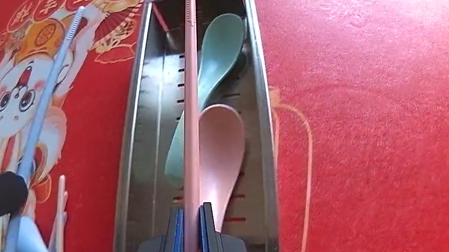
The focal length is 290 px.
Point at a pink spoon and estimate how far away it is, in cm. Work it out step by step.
Location: (222, 128)
Edge pixels: (221, 104), (223, 221)
Span in pixels = √((223 − 221)² + (221 − 104)²) = 117 px
Real span ≈ 7.9 cm
Distance from the camera = focal length × real span ÷ span in pixels = 290 × 7.9 ÷ 117 = 19.6 cm
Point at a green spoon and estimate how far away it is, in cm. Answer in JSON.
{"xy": [224, 33], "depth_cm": 23.0}
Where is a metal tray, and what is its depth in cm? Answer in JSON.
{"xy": [156, 93], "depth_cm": 23.5}
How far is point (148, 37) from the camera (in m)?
0.231
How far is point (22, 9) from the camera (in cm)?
42.1
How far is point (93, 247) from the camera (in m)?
0.216
